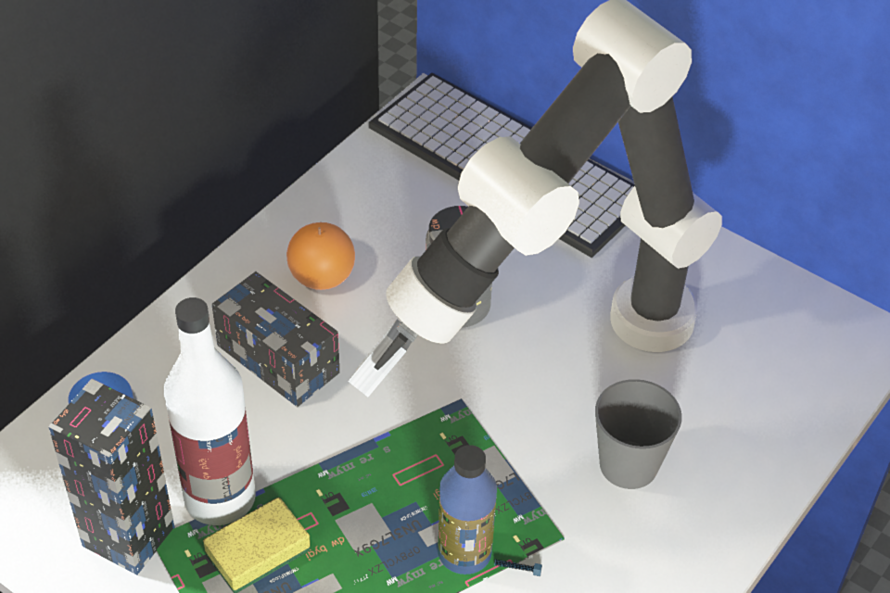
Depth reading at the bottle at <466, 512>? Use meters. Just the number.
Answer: 1.53
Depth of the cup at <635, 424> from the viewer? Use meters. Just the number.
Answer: 1.71
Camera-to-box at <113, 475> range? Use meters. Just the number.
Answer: 1.47
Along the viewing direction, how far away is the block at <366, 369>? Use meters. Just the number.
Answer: 1.49
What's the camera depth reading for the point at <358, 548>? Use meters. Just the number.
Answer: 1.63
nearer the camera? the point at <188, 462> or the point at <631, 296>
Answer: point at <188, 462>
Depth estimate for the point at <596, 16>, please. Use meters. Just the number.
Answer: 1.45
